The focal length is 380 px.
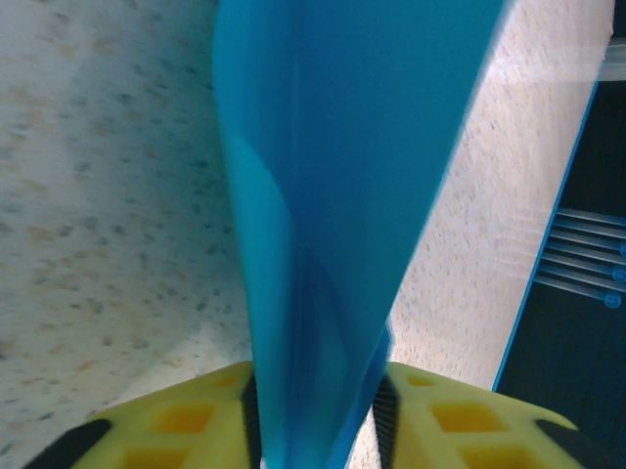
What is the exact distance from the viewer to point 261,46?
0.285 feet

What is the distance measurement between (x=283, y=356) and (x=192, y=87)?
0.067 meters

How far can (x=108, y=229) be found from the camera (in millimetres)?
85

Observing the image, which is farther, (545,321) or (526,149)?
(545,321)

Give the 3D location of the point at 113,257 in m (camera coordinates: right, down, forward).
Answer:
(-0.046, 0.004, 0.087)

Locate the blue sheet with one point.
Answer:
(342,194)

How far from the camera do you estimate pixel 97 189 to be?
0.266ft

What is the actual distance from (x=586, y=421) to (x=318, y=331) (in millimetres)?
575

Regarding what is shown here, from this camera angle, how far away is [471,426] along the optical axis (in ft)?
0.227

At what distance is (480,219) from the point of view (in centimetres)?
28.4

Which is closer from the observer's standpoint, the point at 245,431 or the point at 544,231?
the point at 245,431

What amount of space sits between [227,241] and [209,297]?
17 millimetres

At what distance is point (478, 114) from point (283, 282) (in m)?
0.200

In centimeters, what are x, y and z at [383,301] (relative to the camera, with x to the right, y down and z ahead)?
(1.4, 1.3, 7.8)

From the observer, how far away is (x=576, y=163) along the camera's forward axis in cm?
59.5

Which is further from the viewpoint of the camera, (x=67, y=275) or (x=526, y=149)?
(x=526, y=149)

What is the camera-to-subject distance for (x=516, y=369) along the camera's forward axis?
55.0 centimetres

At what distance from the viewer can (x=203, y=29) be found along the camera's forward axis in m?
0.090
